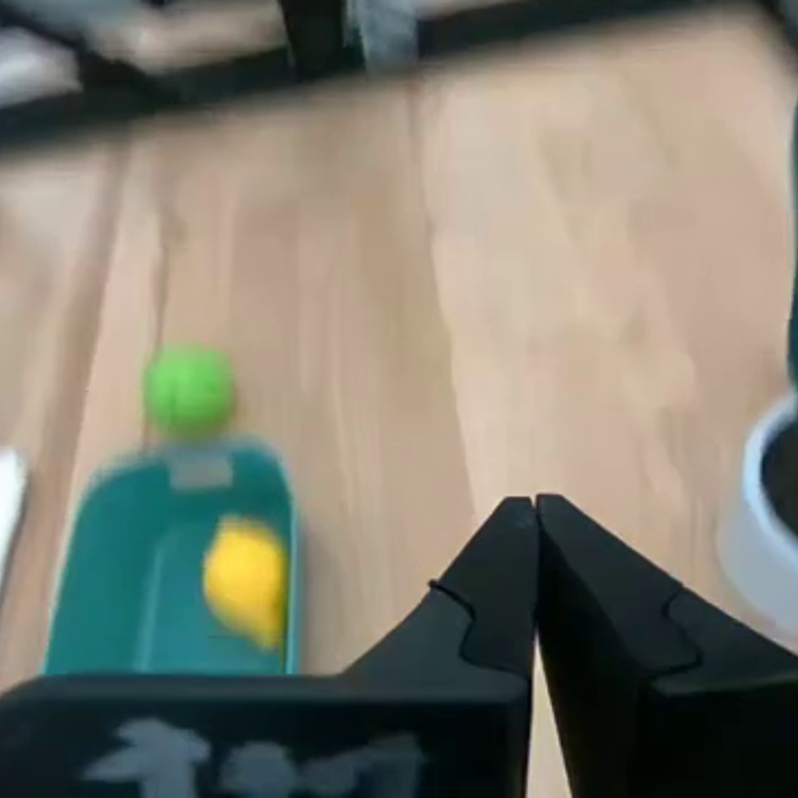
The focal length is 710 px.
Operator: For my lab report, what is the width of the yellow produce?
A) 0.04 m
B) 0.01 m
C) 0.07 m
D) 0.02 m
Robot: A
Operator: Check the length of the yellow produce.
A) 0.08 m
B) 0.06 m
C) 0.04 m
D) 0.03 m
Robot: B
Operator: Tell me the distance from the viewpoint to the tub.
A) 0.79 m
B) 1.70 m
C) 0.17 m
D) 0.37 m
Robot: D
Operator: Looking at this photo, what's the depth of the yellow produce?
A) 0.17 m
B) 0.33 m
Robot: B
